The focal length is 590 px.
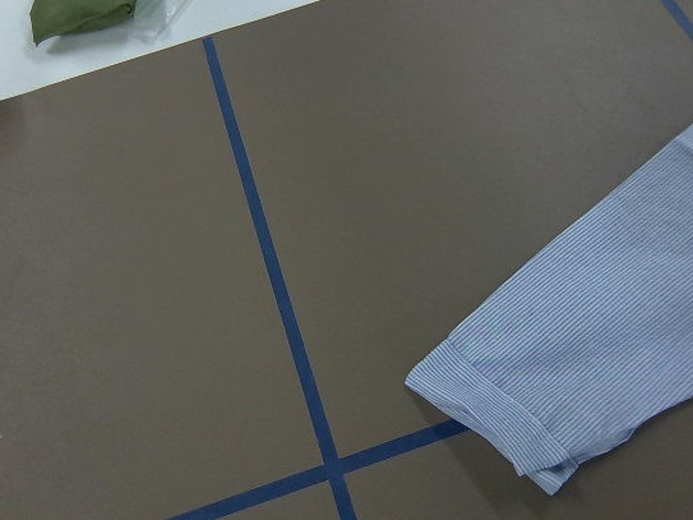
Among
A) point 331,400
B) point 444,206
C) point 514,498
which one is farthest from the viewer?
point 444,206

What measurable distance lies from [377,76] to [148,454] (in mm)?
352

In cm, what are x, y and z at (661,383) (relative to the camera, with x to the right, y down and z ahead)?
(20.8, 8.2, 39.5)

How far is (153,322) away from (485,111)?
0.31 metres

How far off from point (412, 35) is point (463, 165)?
0.467 feet

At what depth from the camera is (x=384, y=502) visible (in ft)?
1.26

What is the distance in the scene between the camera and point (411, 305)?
433mm

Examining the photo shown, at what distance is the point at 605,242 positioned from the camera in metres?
0.44

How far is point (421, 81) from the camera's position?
0.51m

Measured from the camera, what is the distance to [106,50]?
680 mm

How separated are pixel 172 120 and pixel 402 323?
0.27 meters

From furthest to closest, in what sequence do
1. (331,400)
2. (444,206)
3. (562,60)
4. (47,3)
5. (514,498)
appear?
(47,3) > (562,60) > (444,206) > (331,400) > (514,498)

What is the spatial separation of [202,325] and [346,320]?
10.7 cm

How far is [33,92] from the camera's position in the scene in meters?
0.54

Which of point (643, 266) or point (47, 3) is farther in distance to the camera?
point (47, 3)

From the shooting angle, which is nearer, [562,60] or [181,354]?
[181,354]

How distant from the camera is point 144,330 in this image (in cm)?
44.2

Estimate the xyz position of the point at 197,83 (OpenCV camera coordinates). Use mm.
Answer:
(-134, -158, 529)

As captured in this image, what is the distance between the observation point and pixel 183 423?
0.41m

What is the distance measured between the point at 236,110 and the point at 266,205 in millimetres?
100

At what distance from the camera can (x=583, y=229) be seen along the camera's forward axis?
1.453ft

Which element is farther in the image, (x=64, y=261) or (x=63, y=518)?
(x=64, y=261)

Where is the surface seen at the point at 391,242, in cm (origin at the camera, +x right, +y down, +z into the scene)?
(3.4, -1.4, 45.4)
